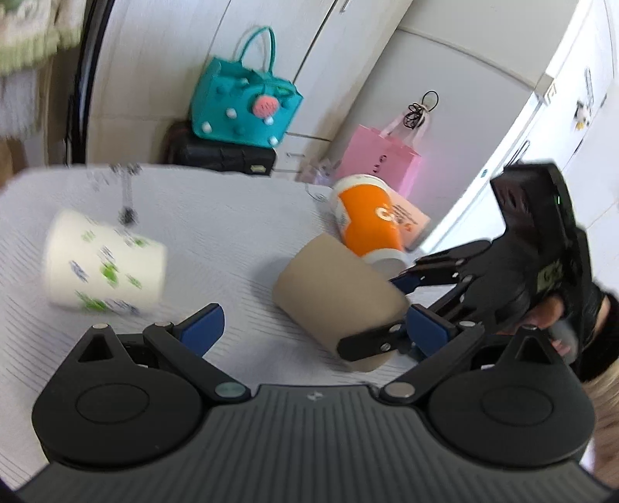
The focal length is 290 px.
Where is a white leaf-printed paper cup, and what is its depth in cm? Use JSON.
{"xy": [97, 266], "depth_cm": 13.3}
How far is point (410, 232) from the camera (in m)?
0.421
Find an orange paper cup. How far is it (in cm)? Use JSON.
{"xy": [362, 206], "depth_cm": 34.3}
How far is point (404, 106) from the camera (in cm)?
100.3
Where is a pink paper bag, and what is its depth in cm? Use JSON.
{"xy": [375, 152], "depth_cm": 102.5}
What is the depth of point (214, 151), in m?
0.746
